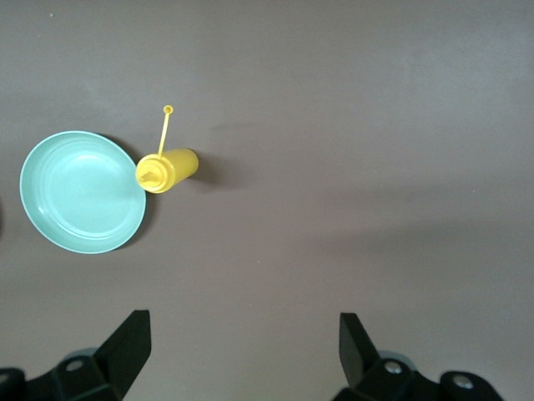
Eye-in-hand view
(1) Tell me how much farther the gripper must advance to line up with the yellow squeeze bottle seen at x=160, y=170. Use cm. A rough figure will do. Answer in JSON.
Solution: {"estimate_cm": 23}
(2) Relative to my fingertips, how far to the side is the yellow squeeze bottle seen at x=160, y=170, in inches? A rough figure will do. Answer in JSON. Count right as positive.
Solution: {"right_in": -5}
